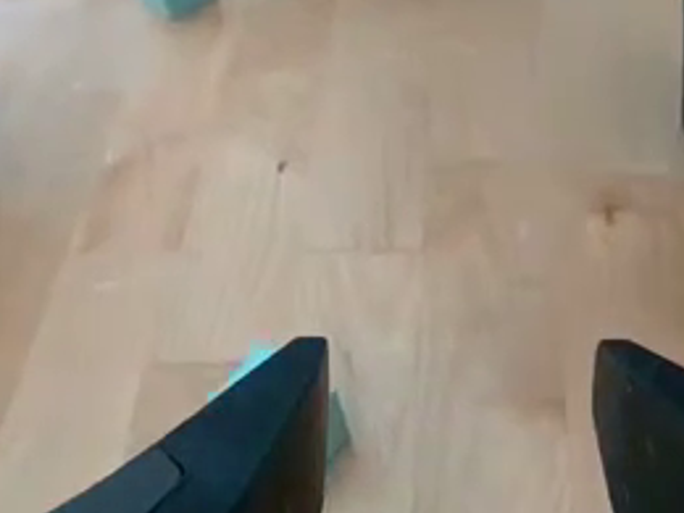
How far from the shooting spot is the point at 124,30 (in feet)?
1.414

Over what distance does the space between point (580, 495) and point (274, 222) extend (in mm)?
153

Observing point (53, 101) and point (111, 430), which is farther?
point (53, 101)

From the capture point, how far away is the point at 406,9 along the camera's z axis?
0.404 metres

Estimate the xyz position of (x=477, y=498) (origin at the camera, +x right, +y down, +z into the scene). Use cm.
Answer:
(4.0, 7.0, 24.8)

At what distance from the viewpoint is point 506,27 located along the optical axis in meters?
0.383

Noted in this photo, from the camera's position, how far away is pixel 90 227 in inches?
13.65

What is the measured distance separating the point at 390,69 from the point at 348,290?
0.122m

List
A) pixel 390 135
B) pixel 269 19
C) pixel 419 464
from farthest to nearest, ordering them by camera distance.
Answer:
pixel 269 19 > pixel 390 135 > pixel 419 464

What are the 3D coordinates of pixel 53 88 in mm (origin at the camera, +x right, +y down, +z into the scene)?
(-137, -80, 410)

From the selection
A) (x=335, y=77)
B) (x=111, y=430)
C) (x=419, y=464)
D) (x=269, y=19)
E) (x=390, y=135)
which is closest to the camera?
(x=419, y=464)

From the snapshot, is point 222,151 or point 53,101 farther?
point 53,101

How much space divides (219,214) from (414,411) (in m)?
0.119

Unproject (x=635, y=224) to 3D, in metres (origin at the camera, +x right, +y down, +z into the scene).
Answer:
(0.105, -0.011, 0.300)

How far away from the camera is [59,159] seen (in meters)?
0.377

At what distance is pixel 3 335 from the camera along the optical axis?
318mm

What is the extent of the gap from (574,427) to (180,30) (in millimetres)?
278

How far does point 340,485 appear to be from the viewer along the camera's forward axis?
0.846ft

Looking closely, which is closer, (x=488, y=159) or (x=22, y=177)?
(x=488, y=159)

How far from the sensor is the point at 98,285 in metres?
0.326

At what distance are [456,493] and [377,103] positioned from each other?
0.583ft

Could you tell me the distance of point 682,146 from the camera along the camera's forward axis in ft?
1.049

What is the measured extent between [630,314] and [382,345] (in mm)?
83
